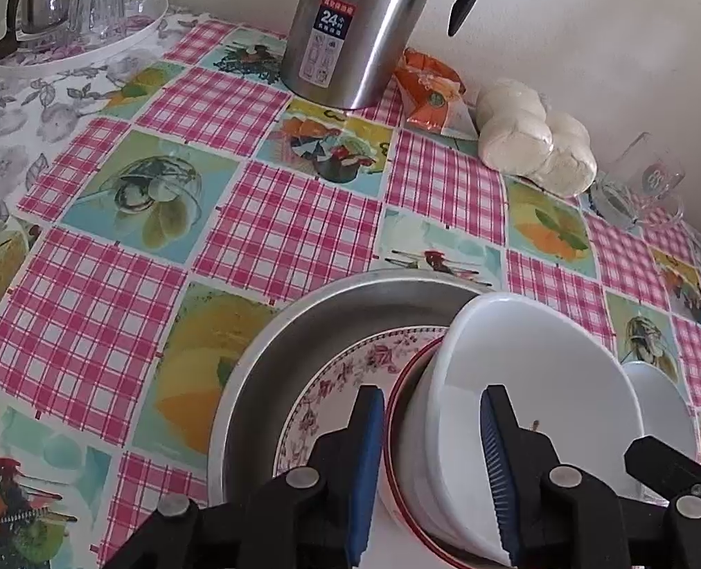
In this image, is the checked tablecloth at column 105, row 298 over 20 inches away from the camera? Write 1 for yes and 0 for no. 0
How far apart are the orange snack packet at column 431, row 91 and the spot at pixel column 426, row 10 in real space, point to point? roughly 6.1 inches
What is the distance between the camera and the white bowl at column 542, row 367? It's roughly 6.8 inches from the lens.
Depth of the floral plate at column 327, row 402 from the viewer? Close to 8.1 inches.
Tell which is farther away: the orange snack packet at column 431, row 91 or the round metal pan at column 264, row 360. The orange snack packet.
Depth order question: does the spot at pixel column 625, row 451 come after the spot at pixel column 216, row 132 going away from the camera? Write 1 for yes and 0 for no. 0
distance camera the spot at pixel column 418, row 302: About 9.6 inches from the camera.
